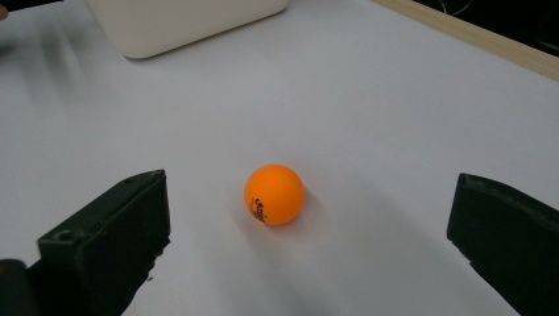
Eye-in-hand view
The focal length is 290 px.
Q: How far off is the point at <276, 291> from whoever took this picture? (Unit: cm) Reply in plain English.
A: From the viewpoint of this photo, the point at <276, 291> is 17.3 cm away.
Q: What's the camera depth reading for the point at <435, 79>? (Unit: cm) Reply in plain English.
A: From where the picture was taken, the point at <435, 79> is about 29.7 cm away.
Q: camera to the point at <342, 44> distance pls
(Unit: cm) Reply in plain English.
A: From where the picture was taken, the point at <342, 44> is about 34.7 cm away.
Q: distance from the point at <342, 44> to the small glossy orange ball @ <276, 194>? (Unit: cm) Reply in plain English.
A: distance from the point at <342, 44> to the small glossy orange ball @ <276, 194> is roughly 24.7 cm
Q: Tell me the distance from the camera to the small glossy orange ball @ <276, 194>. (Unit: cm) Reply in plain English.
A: The small glossy orange ball @ <276, 194> appears at a camera distance of 17.7 cm.
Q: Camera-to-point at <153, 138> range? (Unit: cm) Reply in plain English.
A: The estimated depth of the point at <153, 138> from the camera is 25.9 cm.
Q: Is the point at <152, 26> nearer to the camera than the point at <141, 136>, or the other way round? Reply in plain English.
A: Of the two, the point at <141, 136> and the point at <152, 26>, the one nearest the camera is the point at <141, 136>.
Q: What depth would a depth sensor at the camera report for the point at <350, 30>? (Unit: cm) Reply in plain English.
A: By my estimate, the point at <350, 30> is 36.7 cm from the camera.
